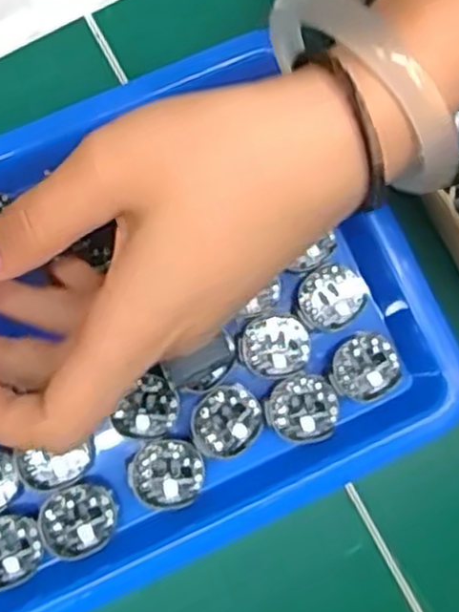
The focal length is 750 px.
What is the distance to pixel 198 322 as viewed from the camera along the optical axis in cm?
19.7

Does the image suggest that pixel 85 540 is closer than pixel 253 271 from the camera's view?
No

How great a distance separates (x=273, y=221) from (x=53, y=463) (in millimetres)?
155

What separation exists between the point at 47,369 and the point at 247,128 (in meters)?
0.102

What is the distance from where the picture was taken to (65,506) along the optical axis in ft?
0.973

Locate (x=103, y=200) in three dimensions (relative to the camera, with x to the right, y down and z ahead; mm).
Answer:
(-31, -27, 185)

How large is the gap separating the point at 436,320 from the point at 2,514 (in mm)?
181

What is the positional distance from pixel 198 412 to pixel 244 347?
31 millimetres

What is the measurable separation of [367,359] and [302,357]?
0.026 metres

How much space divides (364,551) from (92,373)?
161 mm

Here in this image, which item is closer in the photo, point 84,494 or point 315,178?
point 315,178

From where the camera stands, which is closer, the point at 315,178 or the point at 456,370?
the point at 315,178

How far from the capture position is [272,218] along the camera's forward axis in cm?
19.1

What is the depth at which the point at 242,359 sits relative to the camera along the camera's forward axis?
30.2 centimetres

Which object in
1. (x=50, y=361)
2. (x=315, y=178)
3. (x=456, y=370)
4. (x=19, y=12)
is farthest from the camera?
(x=19, y=12)

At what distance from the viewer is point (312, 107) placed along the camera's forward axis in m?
0.182

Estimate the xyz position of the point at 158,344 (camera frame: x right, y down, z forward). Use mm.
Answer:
(-18, 9, 195)

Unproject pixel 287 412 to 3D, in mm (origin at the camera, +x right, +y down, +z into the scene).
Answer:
(23, 41, 302)

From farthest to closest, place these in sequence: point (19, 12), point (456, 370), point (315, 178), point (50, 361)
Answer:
point (19, 12) → point (456, 370) → point (50, 361) → point (315, 178)

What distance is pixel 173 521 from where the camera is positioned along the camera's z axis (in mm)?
300

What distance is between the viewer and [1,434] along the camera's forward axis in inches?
8.27

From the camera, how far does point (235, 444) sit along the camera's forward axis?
0.300 m

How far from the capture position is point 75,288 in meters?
0.253
